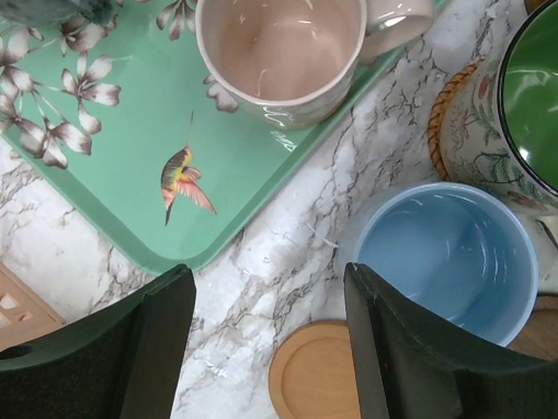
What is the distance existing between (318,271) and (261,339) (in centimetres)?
6.5

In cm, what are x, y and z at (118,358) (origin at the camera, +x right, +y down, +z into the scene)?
(-3.1, 2.9, 8.3)

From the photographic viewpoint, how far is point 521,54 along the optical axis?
24.6 centimetres

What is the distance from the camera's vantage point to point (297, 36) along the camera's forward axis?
295 millimetres

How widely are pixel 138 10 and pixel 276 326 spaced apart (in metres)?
0.256

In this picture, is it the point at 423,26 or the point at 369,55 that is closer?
the point at 423,26

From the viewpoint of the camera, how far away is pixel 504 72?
18.2 centimetres

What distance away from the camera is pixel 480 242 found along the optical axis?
0.906 feet

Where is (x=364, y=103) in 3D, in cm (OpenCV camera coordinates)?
(6.1, -7.5, 30.5)

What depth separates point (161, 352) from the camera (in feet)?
0.362

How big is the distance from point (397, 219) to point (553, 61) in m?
0.132

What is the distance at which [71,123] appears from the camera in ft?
1.090

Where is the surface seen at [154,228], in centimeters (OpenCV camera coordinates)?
(-9.3, 1.4, 32.2)

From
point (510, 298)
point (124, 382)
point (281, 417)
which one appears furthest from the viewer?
point (281, 417)

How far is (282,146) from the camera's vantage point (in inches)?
12.16

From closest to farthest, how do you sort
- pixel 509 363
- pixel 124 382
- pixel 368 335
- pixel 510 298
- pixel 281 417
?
pixel 509 363, pixel 124 382, pixel 368 335, pixel 510 298, pixel 281 417

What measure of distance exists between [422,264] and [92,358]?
0.253 meters

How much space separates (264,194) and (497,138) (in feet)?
0.509

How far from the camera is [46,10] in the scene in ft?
0.948

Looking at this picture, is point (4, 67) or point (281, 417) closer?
point (281, 417)

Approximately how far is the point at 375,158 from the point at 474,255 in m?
0.093

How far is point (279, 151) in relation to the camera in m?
0.309
